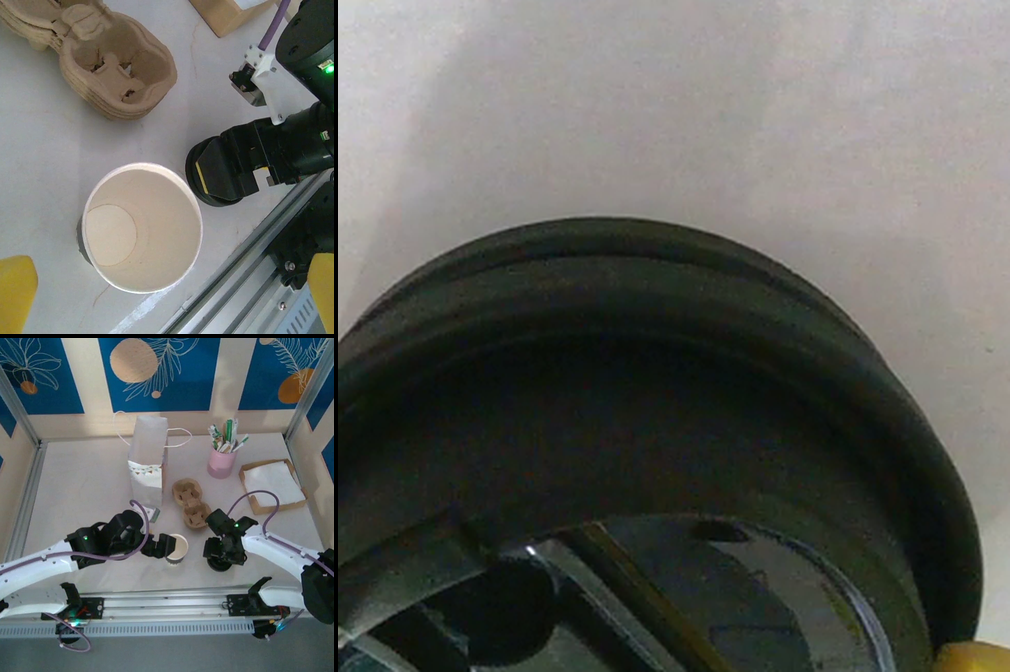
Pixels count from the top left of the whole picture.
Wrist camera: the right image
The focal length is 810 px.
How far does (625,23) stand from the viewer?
91 mm

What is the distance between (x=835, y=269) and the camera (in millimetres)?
101

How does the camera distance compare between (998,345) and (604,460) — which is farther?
(998,345)

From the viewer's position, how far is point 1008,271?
0.102 metres

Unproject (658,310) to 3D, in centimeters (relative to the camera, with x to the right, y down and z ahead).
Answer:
(-0.2, -0.2, 8.0)

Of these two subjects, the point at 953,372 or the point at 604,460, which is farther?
the point at 953,372

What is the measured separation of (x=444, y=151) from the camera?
9.4 cm

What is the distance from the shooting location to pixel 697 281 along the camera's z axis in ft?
0.273

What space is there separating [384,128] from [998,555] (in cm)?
9.8

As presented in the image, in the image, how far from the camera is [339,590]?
0.236ft

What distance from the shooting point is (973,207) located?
100mm

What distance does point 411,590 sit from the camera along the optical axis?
71mm

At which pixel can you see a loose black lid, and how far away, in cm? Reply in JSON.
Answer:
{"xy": [604, 576], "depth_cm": 7.4}

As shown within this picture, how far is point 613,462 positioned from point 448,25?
0.175 ft

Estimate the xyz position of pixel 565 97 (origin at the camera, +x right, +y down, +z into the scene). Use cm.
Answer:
(-1.3, -2.7, 9.3)

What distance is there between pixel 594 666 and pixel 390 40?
2.81 inches

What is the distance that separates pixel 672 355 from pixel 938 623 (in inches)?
1.85
